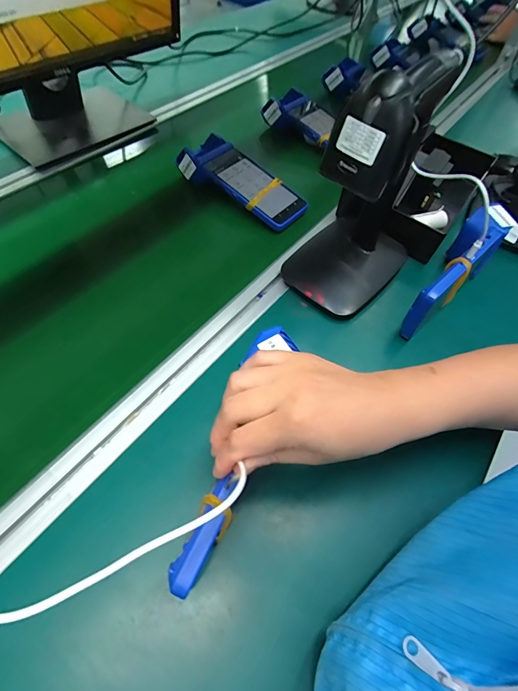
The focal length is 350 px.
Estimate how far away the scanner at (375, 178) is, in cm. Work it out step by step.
Edges: (434, 51), (336, 317)
Physical size ≈ 32.1 cm
Apparent size = sqrt((434 - 336)^2 + (317 - 51)^2) = 283 px
Depth = focal length * physical size / apparent size = 350 * 32.1 / 283 = 39.7 cm
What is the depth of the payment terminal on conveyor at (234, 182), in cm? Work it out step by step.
Edges: (184, 148), (301, 216)
Physical size ≈ 21.5 cm
Apparent size = sqrt((301 - 184)^2 + (216 - 148)^2) = 135 px
Depth = focal length * physical size / apparent size = 350 * 21.5 / 135 = 55.7 cm
